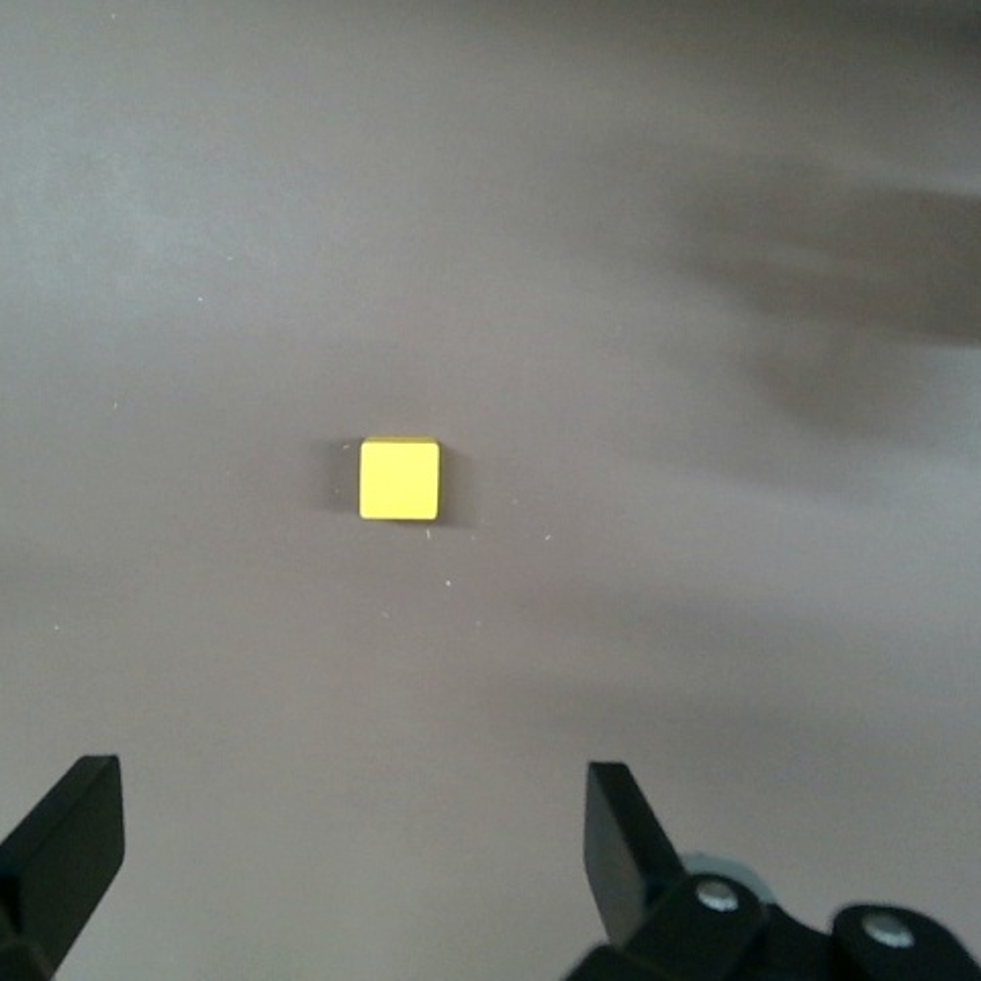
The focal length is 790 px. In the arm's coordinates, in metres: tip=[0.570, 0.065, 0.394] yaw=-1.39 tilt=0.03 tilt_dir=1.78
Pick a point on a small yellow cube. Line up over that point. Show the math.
Small yellow cube: at (397, 469)
Spot straight below the gripper: (411, 512)
Error right in the picture ≈ -0.008 m
Error up in the picture ≈ 0.035 m
Picture right, in the arm's axes = (cos(yaw), sin(yaw)) = (cos(-1.39), sin(-1.39)) = (0.180, -0.984)
Picture up, in the arm's axes = (-sin(yaw), cos(yaw)) = (0.984, 0.180)
Move = error right × picture right + error up × picture up = -0.008 × (0.180, -0.984) + 0.035 × (0.984, 0.180) = (0.033, 0.014) m
Target = tip + move = (0.570, 0.065) + (0.033, 0.014) = (0.603, 0.079) m
Length of the move = √(0.033² + 0.014²) = 0.036 m
Lined up already (within 0.02 m)? 0.036 ≥ 0.02, so no
